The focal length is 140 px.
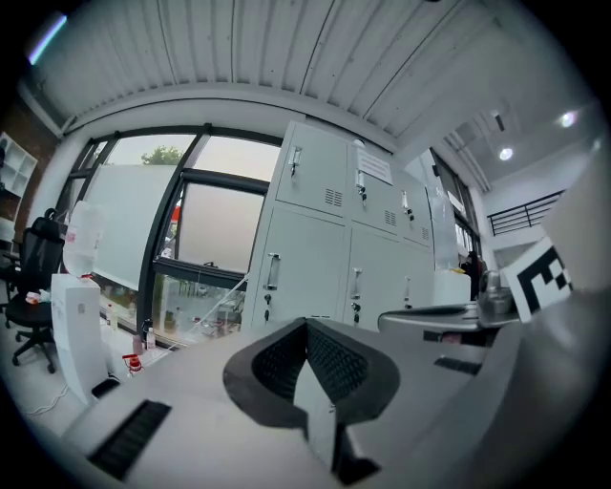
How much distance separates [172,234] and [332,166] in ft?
4.787

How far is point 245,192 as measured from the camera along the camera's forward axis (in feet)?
4.038

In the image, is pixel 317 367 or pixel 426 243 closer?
pixel 317 367

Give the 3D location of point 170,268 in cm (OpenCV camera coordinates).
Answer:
(-105.9, 17.6, 89.3)

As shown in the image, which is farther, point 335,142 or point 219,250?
point 219,250

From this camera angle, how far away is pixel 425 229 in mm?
673

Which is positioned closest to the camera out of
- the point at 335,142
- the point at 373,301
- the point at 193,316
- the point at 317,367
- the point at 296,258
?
the point at 317,367

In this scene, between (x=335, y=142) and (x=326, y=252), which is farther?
(x=335, y=142)

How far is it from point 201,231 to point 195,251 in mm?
196

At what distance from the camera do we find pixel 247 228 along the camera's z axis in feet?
4.042

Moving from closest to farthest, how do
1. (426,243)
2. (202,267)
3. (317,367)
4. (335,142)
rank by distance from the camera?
(317,367) → (335,142) → (426,243) → (202,267)

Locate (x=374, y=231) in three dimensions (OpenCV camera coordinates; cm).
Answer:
(28.9, -6.2, 55.6)

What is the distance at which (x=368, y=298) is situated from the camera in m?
0.494

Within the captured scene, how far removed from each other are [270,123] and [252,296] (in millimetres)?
1670

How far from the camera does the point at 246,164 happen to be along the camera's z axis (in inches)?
51.24

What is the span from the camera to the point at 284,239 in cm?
45.2

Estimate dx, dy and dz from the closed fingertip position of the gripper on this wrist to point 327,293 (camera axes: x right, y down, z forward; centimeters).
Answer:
(7.0, 10.2, 34.7)

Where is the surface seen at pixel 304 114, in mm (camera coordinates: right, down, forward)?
(-2, -1348, 1160)

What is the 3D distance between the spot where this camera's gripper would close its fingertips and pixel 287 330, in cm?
2.7

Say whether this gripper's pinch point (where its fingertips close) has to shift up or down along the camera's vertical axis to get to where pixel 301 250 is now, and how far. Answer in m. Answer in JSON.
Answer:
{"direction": "up", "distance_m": 0.040}

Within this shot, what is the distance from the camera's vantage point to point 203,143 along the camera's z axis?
1.180 m

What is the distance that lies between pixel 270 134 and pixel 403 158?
5.156 feet

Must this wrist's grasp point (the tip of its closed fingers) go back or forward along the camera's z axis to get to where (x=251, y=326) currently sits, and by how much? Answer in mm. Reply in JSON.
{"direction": "forward", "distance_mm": 268}

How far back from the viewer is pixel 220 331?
4.094 feet

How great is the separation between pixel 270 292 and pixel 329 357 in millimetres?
362

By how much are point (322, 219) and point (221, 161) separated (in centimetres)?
141.8

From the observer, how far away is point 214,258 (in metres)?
1.172
